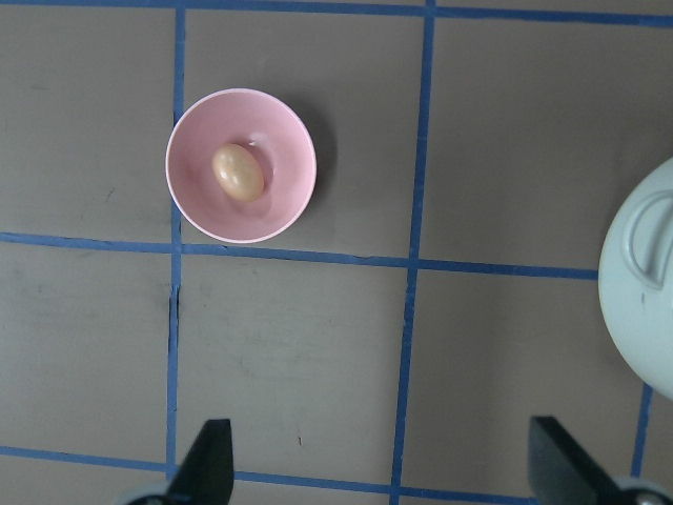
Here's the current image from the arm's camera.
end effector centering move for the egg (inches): left by 4.4 / up by 4.1
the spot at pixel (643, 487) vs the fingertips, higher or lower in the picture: lower
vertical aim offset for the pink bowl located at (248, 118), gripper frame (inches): up by 6.0
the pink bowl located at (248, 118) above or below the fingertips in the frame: above
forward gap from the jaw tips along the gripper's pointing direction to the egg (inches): 12.6
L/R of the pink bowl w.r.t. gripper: left
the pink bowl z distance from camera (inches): 17.9
